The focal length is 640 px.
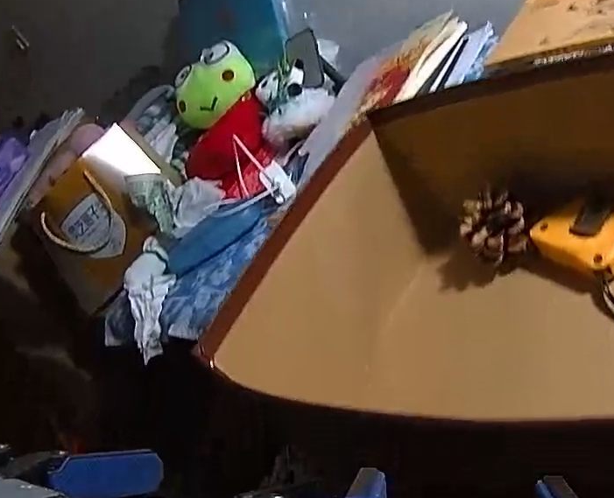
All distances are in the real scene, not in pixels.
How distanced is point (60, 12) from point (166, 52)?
360 mm

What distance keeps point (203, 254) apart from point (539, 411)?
0.555 metres

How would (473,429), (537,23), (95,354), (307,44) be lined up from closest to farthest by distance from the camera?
1. (473,429)
2. (537,23)
3. (307,44)
4. (95,354)

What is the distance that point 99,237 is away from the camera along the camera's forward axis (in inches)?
35.59

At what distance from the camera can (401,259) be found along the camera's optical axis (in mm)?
448

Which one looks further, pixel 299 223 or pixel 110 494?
pixel 299 223

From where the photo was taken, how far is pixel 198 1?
1015mm

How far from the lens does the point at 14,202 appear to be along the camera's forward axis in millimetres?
1105

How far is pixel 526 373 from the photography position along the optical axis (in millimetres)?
323

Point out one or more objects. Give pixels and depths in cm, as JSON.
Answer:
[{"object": "green frog plush", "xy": [221, 108], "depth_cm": 91.1}, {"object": "dark-walled cardboard box", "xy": [550, 334], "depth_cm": 33.1}, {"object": "pine cone", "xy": [491, 225], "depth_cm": 38.3}, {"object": "yellow tape measure", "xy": [589, 237], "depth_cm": 33.4}]

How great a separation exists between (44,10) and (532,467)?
61.32 inches

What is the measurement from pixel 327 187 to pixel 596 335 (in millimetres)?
188

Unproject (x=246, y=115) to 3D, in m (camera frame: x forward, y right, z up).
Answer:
(0.837, -0.082, 0.171)

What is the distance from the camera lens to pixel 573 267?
1.129 feet

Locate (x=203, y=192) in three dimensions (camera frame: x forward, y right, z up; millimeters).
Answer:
(845, -136, 73)

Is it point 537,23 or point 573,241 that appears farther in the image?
point 537,23

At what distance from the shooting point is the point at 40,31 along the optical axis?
149.6 centimetres

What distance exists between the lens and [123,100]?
104.4 cm
